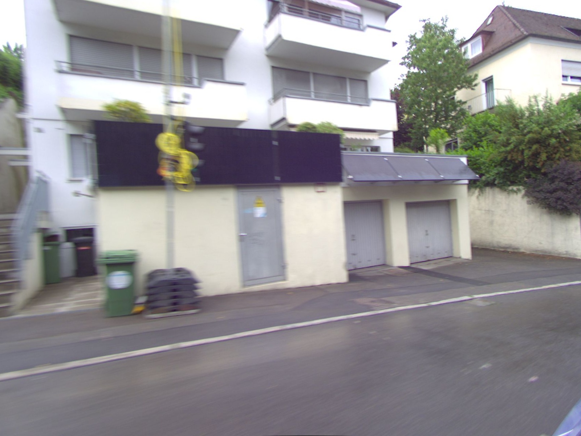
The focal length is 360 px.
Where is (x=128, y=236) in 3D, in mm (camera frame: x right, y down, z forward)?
(-2947, 322, 6748)

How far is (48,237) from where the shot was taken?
9.62 m

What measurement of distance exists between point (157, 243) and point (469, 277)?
7.59 meters

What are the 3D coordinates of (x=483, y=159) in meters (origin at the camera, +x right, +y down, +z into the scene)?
(8.53, -2.47, 15.51)

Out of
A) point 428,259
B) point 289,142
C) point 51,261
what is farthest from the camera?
point 428,259

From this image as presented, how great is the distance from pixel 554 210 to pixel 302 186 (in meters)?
10.6

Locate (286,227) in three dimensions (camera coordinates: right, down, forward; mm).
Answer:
(-79, 213, 8121)

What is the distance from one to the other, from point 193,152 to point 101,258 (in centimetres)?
224

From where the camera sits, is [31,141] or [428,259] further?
[428,259]

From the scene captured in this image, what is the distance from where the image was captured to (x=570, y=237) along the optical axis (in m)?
12.6

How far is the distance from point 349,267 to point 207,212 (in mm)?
5082

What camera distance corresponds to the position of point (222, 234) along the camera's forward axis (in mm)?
7496

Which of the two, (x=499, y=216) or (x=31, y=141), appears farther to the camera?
(x=499, y=216)

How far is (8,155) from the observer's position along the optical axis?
1668 cm

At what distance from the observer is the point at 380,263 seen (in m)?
11.2

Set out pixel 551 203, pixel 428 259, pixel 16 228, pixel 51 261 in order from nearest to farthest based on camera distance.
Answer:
pixel 16 228
pixel 51 261
pixel 428 259
pixel 551 203

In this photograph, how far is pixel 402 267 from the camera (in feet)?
35.3

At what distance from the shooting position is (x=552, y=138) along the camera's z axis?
12.7 metres

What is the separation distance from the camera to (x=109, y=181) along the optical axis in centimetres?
654

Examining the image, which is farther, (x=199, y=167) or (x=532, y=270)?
(x=532, y=270)

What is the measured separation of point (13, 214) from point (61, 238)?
200 cm

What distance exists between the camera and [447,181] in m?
12.2

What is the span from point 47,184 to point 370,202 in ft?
29.9
